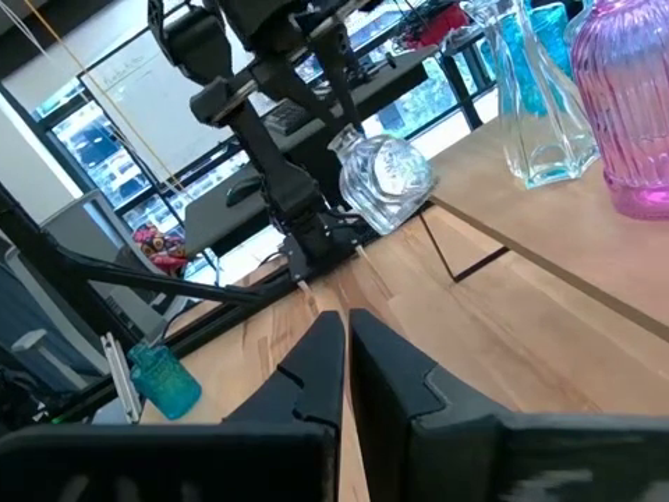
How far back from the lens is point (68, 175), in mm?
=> ~3179 millimetres
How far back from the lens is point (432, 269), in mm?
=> ~591 millimetres
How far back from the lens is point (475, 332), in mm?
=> ~459 millimetres
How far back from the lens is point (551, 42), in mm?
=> ~365 millimetres
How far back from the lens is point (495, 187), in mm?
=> ~363 millimetres
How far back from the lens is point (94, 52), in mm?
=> ~2969 millimetres
